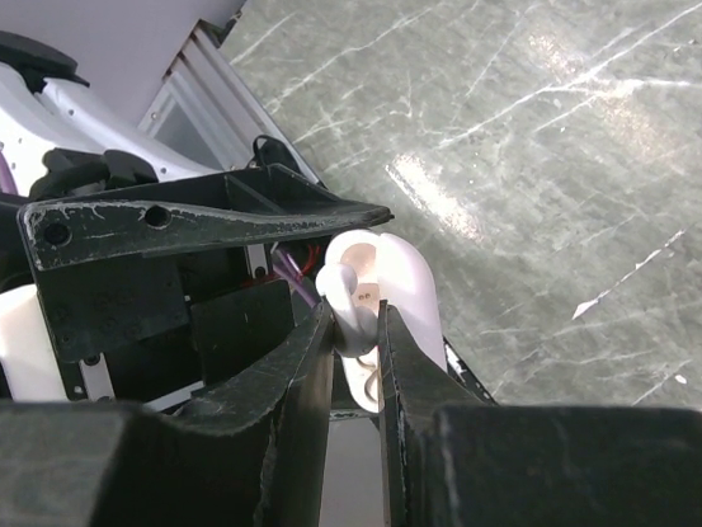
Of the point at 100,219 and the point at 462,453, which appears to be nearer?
the point at 462,453

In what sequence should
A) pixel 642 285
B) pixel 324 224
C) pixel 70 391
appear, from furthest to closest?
pixel 642 285, pixel 70 391, pixel 324 224

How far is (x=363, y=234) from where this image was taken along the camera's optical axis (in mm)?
168

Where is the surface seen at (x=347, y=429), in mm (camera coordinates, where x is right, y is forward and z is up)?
(-4, 535, -176)

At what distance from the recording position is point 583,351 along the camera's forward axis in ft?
1.351

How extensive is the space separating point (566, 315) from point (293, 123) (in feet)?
1.155

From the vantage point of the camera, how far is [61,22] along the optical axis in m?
0.537

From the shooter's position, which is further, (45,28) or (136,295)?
(45,28)

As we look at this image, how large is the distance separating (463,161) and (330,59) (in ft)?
0.636

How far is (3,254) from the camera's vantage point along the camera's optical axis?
0.238 m

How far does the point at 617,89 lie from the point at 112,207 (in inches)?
15.29

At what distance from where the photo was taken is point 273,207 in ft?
0.639

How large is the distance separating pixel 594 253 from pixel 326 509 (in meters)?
0.390

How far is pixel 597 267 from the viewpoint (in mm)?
404

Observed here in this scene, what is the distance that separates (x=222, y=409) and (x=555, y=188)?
40.5 centimetres

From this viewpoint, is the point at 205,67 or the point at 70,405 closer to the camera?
the point at 70,405

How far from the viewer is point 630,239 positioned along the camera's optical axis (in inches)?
15.37

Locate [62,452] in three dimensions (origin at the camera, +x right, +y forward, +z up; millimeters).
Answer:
(-18, 33, -12)

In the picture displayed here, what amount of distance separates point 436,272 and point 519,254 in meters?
0.082

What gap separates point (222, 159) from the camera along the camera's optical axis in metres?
0.619

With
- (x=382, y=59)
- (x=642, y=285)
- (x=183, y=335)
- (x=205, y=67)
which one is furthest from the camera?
(x=205, y=67)

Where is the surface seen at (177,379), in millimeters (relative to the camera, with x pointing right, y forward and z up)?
(-78, 230, -52)

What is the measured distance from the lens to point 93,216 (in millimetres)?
176
